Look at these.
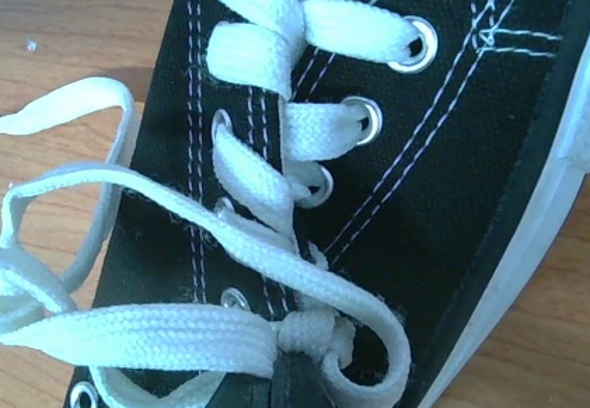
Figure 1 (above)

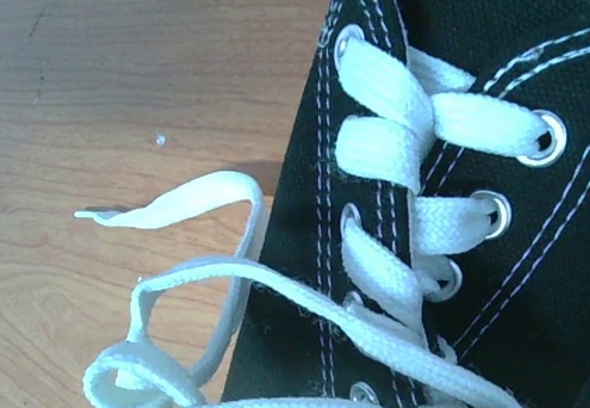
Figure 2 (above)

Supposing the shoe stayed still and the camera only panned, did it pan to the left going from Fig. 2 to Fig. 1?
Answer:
no
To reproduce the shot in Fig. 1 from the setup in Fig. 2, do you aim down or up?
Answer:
down
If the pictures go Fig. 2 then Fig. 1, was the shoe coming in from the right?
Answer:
yes
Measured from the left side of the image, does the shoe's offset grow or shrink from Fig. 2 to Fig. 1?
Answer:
shrink
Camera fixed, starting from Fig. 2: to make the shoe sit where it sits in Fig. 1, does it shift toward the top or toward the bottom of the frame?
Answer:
toward the top
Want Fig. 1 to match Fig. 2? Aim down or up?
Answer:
up
